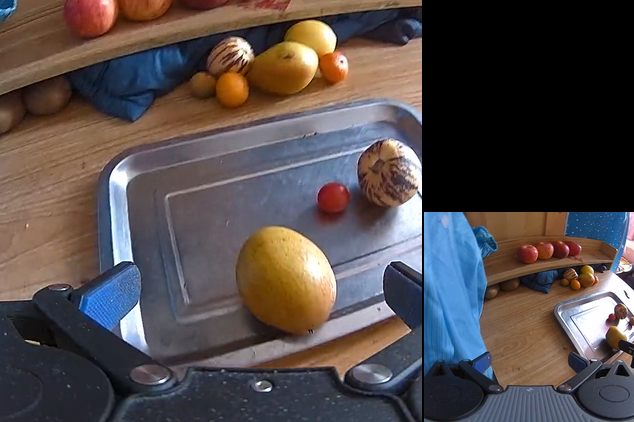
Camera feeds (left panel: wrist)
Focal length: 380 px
1. Quick check: the small red tomato at (333, 198) wider than 1 centimetre?
[1] Yes
[2] No
[1] Yes
2. Would the large yellow mango at (285, 277) make it through a 3 centimetres-wide passage?
[1] Yes
[2] No
[2] No
3. Using depth, how far is the striped melon at (389, 171) from the small red tomato at (333, 198)?
[1] 9 centimetres
[2] 16 centimetres
[3] 5 centimetres
[3] 5 centimetres
